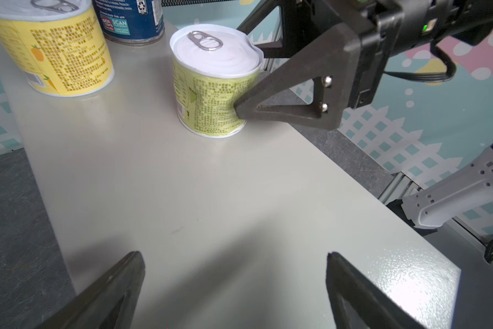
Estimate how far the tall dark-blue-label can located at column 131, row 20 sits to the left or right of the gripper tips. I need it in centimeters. 11.8 left
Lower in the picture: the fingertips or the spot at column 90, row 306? The spot at column 90, row 306
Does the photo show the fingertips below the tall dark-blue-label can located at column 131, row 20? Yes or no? Yes
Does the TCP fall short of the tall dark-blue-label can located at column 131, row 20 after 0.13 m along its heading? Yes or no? Yes
